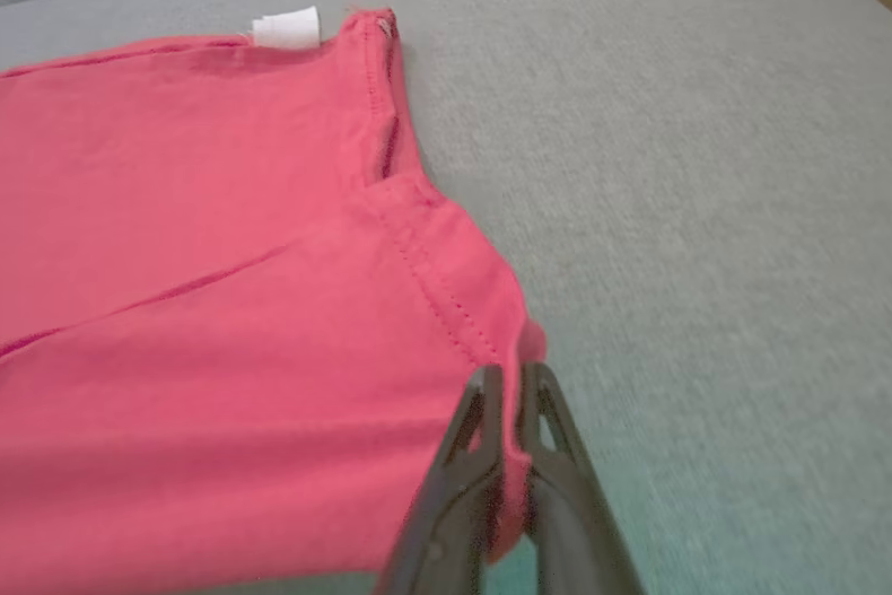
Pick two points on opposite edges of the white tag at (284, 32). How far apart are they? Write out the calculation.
True size: about 2.9 cm
Edges: (253, 39), (319, 25)
Apparent size = sqrt((319 - 253)^2 + (39 - 25)^2) = 67 px
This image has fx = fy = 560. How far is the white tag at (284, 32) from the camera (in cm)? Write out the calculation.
Distance from the camera = focal length * true size / apparent size = 560 * 2.9 / 67 = 24.2 cm
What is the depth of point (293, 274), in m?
0.159
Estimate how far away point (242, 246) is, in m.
0.172
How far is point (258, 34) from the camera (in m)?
0.237
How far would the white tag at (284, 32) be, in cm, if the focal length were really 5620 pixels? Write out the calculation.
Distance from the camera = focal length * true size / apparent size = 5620 * 2.9 / 67 = 243.3 cm
